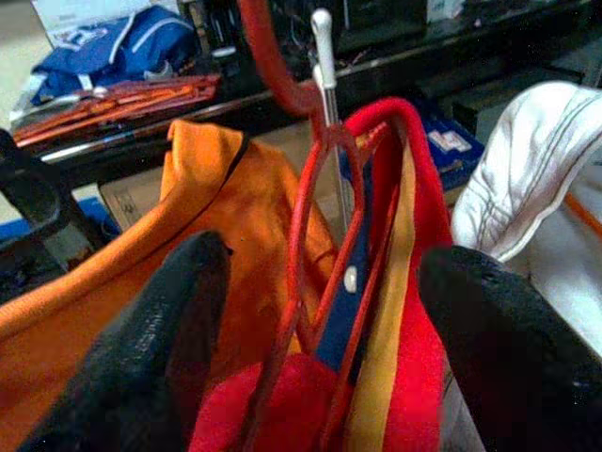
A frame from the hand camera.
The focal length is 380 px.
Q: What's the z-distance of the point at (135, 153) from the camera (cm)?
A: Close to 65.0 centimetres.
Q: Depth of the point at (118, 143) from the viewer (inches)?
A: Maybe 24.7 inches.
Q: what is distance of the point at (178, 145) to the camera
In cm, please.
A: Somewhere near 22.2 centimetres.
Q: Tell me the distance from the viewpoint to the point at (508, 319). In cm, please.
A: The camera is 6.8 centimetres from the point at (508, 319).
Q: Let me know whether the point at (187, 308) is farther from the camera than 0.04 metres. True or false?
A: True
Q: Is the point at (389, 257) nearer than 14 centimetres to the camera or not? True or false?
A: False
